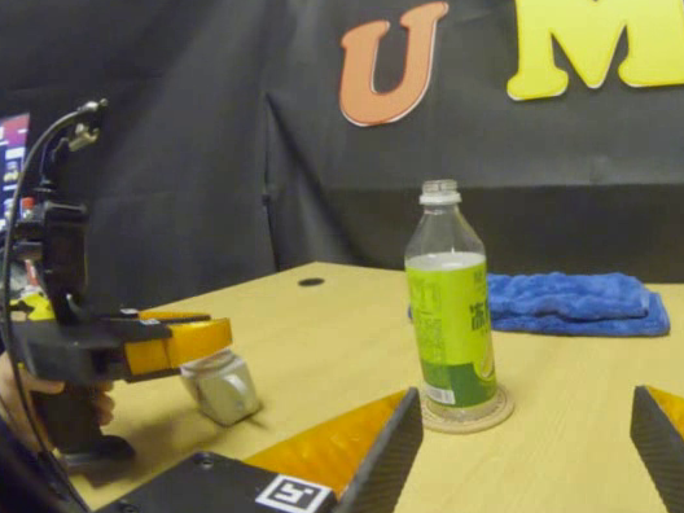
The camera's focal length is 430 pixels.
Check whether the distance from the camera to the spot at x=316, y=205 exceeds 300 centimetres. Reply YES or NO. NO.
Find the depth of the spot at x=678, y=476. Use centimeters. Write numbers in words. Seven centimetres.
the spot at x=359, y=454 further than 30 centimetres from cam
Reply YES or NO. NO.
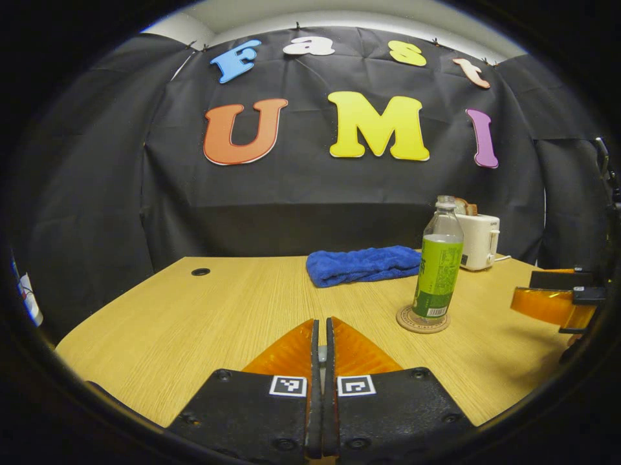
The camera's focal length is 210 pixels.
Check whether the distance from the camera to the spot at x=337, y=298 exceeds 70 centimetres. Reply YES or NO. NO.
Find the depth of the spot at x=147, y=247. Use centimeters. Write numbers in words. Fifty-eight centimetres.
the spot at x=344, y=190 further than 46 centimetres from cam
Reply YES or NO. YES.
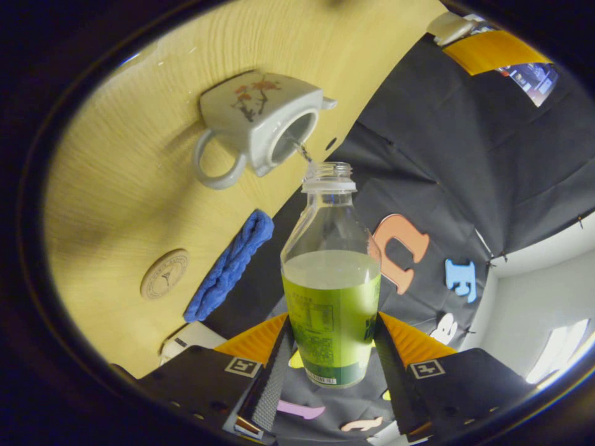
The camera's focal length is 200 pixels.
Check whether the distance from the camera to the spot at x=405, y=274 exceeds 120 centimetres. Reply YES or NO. NO.
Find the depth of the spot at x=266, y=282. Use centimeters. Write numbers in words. Fifty-eight centimetres.
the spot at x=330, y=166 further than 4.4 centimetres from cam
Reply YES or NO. YES.
